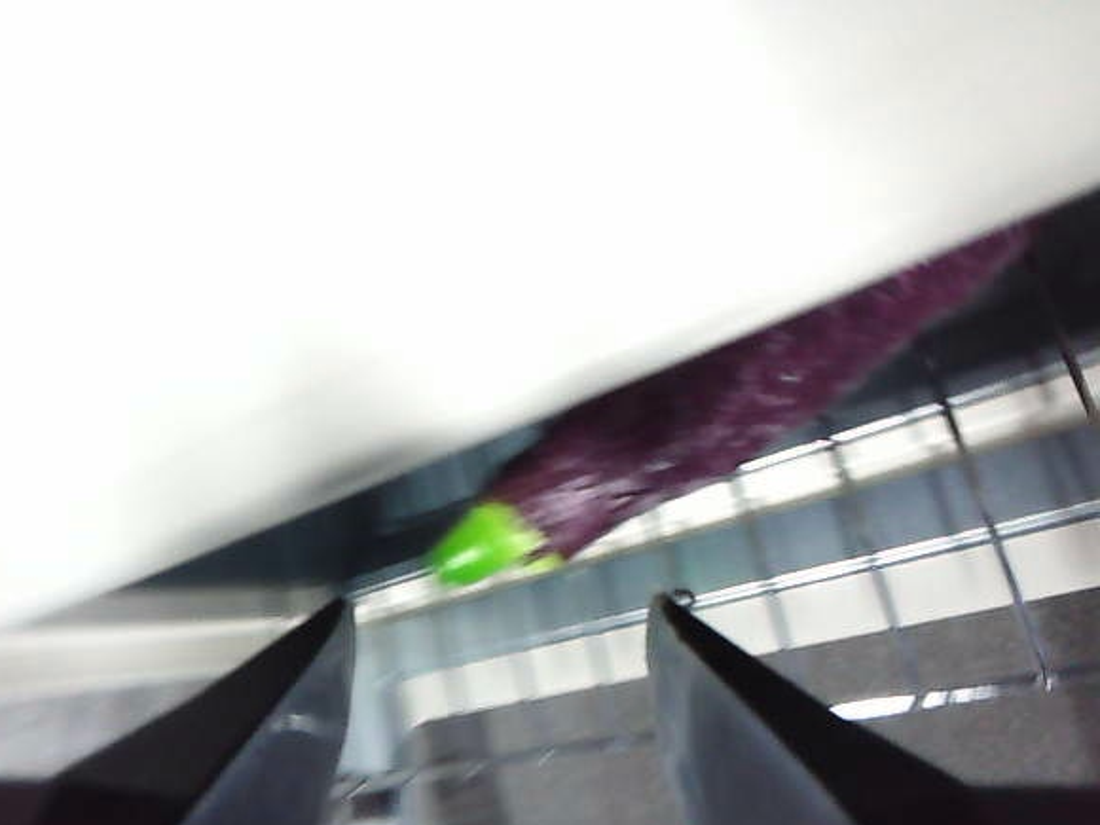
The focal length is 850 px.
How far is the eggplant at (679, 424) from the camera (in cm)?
17.4
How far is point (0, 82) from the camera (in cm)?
6.6
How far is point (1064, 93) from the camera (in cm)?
5.8
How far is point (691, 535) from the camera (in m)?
0.253
